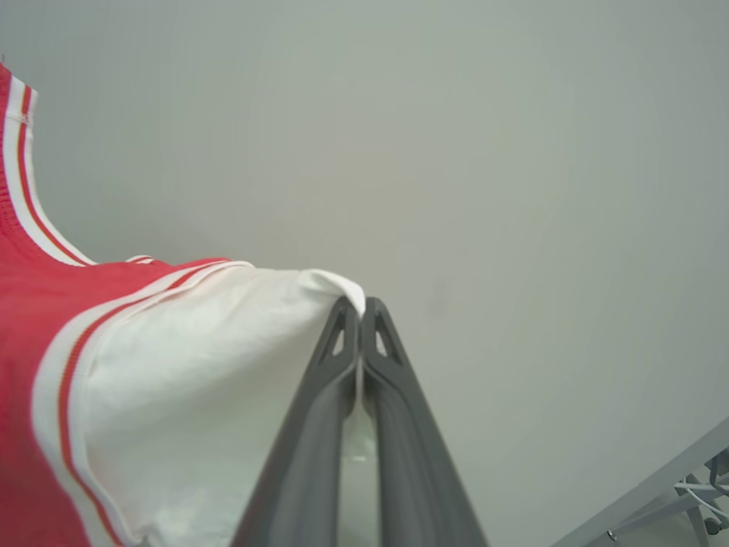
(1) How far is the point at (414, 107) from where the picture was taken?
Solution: approx. 376 mm
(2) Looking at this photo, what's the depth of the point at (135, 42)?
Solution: approx. 448 mm
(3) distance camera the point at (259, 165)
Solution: approx. 454 mm
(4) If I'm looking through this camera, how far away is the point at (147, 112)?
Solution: approx. 478 mm
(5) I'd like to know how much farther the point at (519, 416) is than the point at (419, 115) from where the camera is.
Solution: approx. 85 mm
